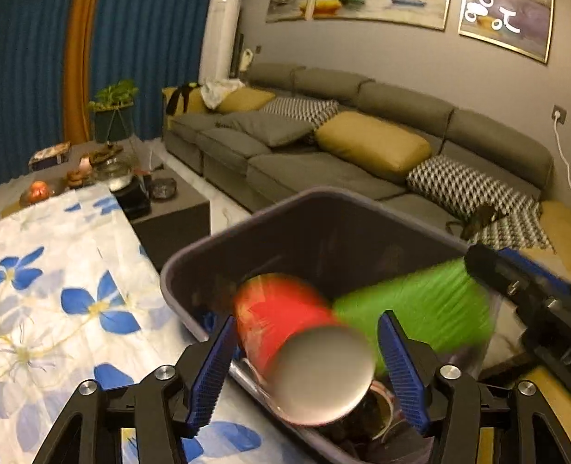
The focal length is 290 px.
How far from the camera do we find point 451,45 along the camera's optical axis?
128.8cm

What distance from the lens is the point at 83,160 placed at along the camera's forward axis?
96.9 centimetres

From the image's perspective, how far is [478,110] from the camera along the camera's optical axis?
4.324ft

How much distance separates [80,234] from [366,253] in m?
0.37

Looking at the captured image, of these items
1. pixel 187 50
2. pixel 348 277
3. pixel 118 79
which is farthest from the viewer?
pixel 187 50

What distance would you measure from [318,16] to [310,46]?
1.040 ft

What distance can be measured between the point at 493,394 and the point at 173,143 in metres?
2.61

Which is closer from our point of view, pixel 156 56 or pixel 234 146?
pixel 234 146

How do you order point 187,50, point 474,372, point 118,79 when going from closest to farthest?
point 474,372 < point 118,79 < point 187,50

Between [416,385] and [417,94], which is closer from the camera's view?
[416,385]

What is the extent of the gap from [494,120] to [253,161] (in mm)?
1414

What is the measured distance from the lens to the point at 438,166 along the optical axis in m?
1.21

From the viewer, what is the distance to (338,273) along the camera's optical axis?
13.99 inches

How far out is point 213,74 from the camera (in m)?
2.71

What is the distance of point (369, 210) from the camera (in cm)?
30.6

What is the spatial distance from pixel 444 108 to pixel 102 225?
1697 mm

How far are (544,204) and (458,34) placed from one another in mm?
1189

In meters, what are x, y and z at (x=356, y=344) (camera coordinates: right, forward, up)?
(0.029, 0.105, -0.046)

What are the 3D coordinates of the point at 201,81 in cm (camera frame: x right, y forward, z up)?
(-98.5, 279.1, 171.4)

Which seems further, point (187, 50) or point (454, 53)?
point (187, 50)

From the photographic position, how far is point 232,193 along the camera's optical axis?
171.8cm

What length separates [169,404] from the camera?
0.07 metres

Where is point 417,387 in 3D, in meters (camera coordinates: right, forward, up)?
(0.038, 0.067, -0.046)
